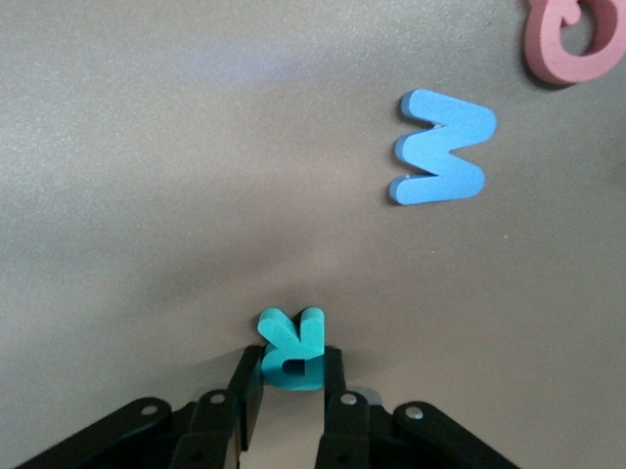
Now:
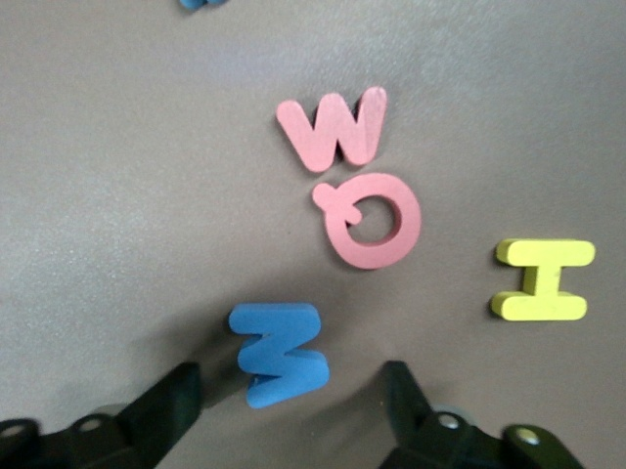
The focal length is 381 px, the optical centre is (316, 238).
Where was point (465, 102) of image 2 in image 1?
out of view
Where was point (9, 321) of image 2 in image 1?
[160, 40]
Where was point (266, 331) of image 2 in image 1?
[440, 121]
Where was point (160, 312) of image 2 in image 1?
[330, 76]
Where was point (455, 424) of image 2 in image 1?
on the gripper
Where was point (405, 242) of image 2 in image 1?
[607, 60]
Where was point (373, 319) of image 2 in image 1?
[531, 146]
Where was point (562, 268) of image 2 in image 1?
out of view
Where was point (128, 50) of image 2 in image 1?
out of view
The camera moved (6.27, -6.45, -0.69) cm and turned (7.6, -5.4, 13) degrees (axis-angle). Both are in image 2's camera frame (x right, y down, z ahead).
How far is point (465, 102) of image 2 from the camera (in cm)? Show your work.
In image 1: out of view, so can't triangulate
Depth ≈ 12.9 cm
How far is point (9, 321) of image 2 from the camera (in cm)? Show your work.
In image 1: (160, 40)
Lens distortion: small
Corrected for the turn = (160, 40) rotated by (-7.6, 5.4, -13) degrees = (176, 138)
Shift in y = 138 - 321 = -183 px
Pixels from centre = 138 - 238 = -100 px
Depth = (focal length × move down - pixels from centre × move ahead) / shift = (381 × (-6.45) - (-100) × (-0.69)) / (-183) = (-2457.45 - 69) / (-183) = -2526.45 / (-183) = 13.8 cm
